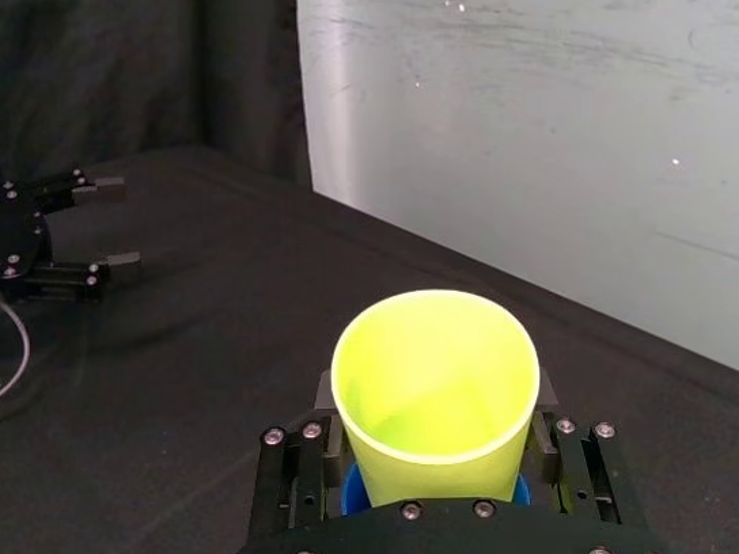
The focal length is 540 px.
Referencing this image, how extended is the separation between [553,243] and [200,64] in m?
0.576

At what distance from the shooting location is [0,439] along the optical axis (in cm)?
33.9

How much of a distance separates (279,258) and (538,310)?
0.244 m

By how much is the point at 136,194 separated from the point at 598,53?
0.570m

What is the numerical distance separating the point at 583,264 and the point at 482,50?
1.039 ft

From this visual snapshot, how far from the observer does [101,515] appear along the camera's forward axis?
290 mm

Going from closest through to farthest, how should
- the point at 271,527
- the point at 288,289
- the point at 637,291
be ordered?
the point at 271,527 < the point at 288,289 < the point at 637,291

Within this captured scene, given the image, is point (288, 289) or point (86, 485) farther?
point (288, 289)

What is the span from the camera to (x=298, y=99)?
88.5 cm

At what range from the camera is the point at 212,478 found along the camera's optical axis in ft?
1.002

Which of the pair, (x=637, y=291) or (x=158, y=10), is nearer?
(x=637, y=291)

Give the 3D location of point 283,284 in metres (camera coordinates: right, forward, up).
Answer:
(-0.075, 0.477, -0.007)

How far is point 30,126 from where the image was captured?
70.0cm

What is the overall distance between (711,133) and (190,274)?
0.537 meters

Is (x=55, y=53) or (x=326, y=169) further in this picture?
(x=326, y=169)

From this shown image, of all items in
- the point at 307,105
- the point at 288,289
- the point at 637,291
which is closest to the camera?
the point at 288,289

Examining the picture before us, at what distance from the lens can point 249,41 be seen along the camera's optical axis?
2.686ft

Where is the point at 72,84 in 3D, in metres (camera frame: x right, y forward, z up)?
(-0.384, 0.709, 0.249)

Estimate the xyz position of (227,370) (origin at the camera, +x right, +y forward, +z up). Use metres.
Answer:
(-0.100, 0.384, -0.066)

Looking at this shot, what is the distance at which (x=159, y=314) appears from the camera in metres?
0.447

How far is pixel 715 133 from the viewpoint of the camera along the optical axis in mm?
527

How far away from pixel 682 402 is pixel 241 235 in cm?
42.4

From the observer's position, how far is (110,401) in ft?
1.192
